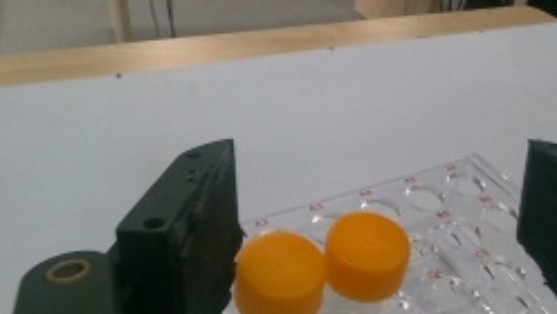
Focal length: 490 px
So how far away from us is pixel (x=48, y=182) in this picture? -> That's 30.9 cm.
What distance separates pixel (x=225, y=28) from the camera? -> 216.4 cm.
Is pixel (x=10, y=75) nearer to the camera than pixel (x=488, y=194), or the other way round? -> Pixel (x=488, y=194), by the look of it.
depth from camera for pixel (x=25, y=265) -> The camera is 25.9 cm from pixel (x=25, y=265).
Less than 40 cm between the lens and pixel (x=425, y=202)? -> yep
Estimate how far from the lens pixel (x=14, y=30) is. -> 210.8 cm from the camera.
Please give distance of pixel (x=48, y=182) from pixel (x=225, y=28). -> Around 194.3 cm.
